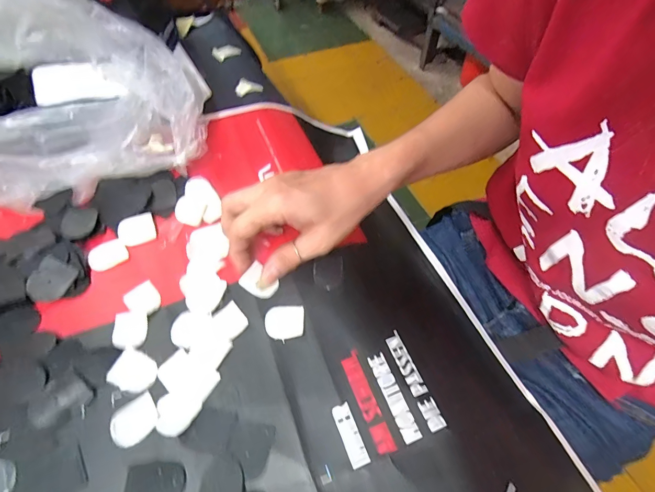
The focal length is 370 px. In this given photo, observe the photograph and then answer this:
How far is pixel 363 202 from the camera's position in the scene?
29.1 centimetres

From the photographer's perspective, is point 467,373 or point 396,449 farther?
point 467,373

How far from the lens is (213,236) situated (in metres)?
0.332

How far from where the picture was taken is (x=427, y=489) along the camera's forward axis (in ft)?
0.753

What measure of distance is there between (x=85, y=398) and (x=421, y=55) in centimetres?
192.9

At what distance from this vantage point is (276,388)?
0.265m

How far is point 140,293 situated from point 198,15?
0.533 m

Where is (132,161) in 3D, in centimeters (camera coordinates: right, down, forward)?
(-18.3, -8.0, 35.1)

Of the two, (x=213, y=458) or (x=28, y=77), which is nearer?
(x=213, y=458)

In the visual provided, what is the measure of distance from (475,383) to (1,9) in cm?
58.1

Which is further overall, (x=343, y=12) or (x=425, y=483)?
(x=343, y=12)

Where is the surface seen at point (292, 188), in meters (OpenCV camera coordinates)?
(-0.027, -0.044, 0.284)

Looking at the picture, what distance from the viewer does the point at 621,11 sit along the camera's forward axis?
183mm

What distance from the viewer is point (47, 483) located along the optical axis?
0.230 m

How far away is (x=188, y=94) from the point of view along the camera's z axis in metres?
0.380

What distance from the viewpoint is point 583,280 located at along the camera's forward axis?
262 millimetres

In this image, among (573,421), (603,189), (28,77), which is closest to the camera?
(603,189)

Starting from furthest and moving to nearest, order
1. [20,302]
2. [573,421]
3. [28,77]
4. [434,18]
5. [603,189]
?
[434,18] > [28,77] > [573,421] > [20,302] > [603,189]

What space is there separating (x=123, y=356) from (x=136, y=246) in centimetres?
10.4

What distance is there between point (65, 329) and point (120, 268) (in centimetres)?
6.1

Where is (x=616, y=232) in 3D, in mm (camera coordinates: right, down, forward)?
(172, -8, 223)

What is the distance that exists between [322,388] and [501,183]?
261 millimetres

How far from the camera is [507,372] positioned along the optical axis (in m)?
0.354
